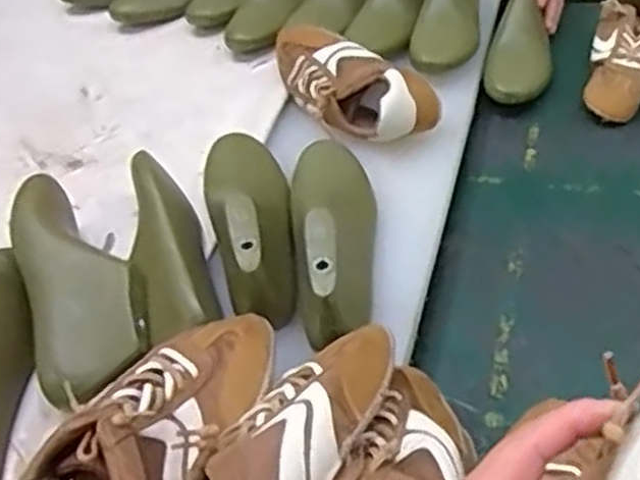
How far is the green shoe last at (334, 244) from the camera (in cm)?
74.0
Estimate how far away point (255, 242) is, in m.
0.723
